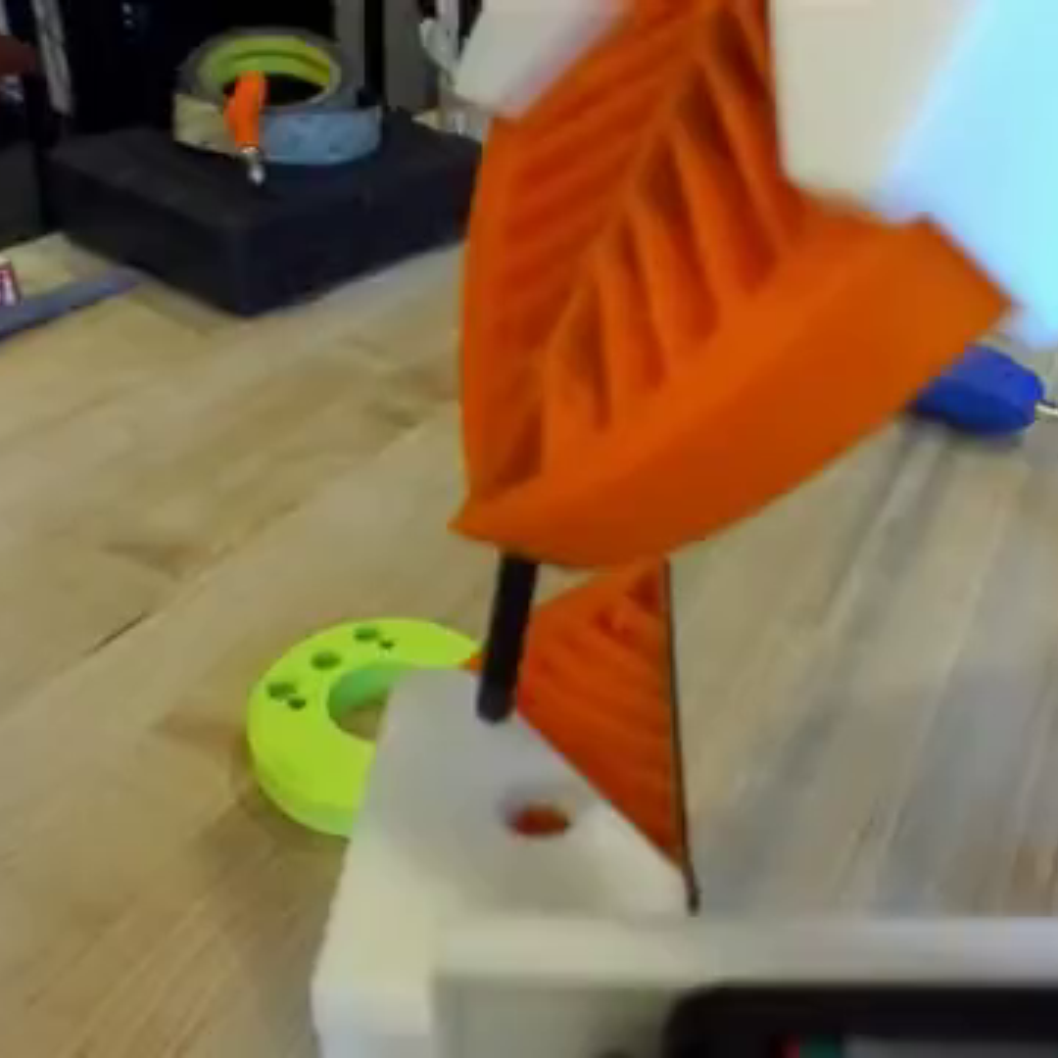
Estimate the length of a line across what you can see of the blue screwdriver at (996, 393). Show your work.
Real span ≈ 4.3 cm
Opposite edges: (984, 432), (1009, 357)
Apparent span = √((1009 - 984)² + (432 - 357)²) = 79 px
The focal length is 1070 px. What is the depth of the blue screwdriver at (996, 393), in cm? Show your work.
Distance = focal length · real span / apparent span = 1070 · 4.3 / 79 = 58.2 cm
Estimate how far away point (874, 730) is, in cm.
40.6
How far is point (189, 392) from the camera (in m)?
0.543
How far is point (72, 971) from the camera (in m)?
0.293
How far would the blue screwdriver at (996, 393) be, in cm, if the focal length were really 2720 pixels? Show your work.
Distance = focal length · real span / apparent span = 2720 · 4.3 / 79 = 148.1 cm
